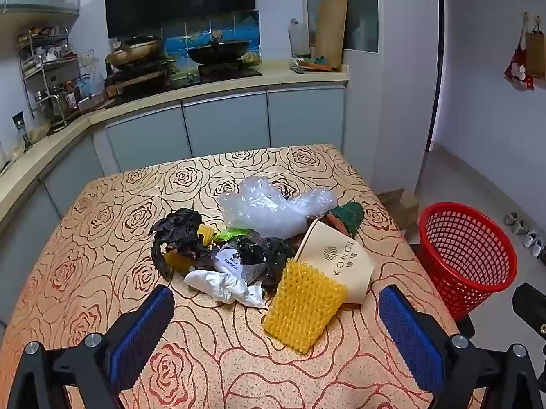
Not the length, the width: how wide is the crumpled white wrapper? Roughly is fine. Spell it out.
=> Three centimetres.
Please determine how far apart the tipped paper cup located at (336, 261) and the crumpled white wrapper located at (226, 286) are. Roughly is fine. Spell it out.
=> Twelve centimetres.
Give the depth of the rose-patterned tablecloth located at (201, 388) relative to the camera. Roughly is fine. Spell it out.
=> Nineteen centimetres.
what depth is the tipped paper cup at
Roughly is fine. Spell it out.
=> Twenty-six centimetres.
